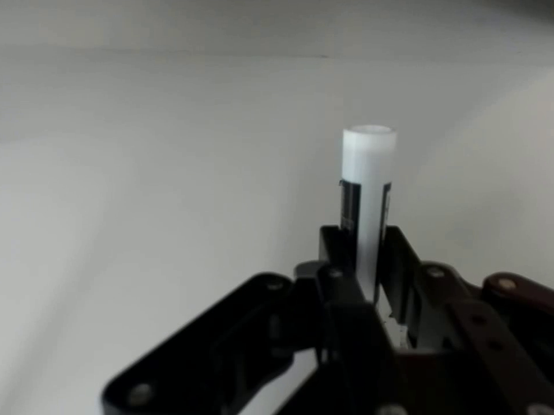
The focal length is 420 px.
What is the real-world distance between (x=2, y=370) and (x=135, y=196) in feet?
0.451

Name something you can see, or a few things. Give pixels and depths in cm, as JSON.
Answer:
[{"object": "black marker", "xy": [368, 166], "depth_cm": 14.3}]

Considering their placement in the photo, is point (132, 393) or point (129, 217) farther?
point (129, 217)

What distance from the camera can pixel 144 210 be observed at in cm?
29.9

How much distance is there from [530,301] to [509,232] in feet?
0.593

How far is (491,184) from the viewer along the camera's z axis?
12.13 inches

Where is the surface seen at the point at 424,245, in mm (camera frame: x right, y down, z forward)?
(92, 24, 262)

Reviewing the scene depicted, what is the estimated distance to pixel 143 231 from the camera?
0.282 m

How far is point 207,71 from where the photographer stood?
0.492 m

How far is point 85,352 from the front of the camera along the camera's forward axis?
0.712 ft

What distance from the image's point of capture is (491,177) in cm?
31.4

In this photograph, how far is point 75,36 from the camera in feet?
2.031

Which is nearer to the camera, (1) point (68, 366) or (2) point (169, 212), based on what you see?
(1) point (68, 366)

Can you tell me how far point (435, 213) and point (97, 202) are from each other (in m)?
0.237

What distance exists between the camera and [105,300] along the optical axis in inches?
9.47

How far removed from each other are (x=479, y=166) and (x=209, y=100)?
25.9cm

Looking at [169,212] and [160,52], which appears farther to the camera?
[160,52]

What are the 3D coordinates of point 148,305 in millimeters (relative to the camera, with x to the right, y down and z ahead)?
(-72, 55, 237)
